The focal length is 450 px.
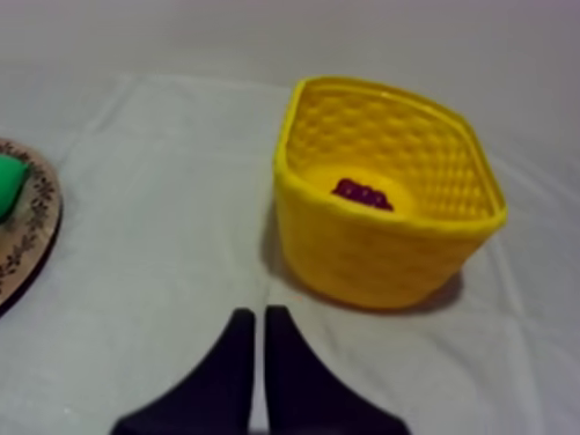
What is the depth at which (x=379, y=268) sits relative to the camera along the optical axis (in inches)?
12.19

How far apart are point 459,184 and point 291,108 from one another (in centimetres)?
17.4

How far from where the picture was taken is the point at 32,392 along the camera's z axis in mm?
246

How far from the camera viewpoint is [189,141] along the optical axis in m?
0.491

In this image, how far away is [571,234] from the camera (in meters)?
0.479

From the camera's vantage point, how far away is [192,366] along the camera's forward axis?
0.941ft

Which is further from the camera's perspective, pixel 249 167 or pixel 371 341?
pixel 249 167

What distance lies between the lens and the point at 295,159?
416mm

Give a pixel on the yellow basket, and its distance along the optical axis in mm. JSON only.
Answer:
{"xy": [387, 255], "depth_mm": 297}

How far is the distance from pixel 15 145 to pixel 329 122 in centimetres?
34.4

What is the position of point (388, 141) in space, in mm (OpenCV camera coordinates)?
(105, -81, 468)

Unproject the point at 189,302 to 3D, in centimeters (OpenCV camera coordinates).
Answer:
(-7.5, 6.4, 32.9)

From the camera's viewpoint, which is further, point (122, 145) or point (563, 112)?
point (563, 112)

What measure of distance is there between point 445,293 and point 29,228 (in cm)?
36.7

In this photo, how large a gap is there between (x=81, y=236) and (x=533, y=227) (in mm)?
481

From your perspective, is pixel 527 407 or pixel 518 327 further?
pixel 518 327

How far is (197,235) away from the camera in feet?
1.259

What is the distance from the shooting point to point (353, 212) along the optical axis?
276 millimetres
